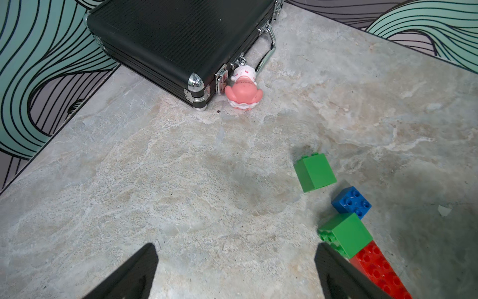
**Question:** When listing objects in order starting from the image's right edge, does the studs-up blue brick at [349, 201] come after or before the gripper? Return JSON.
**Answer:** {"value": "before"}

**Question:** If a crop mistakenly cut the studs-up blue brick at [349, 201] out of the photo, which half was removed, right or left? Return JSON.
**Answer:** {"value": "right"}

**Question:** Scanning the camera image from right to left, does the green brick at [344, 233] show up earlier than the gripper? Return JSON.
**Answer:** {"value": "yes"}

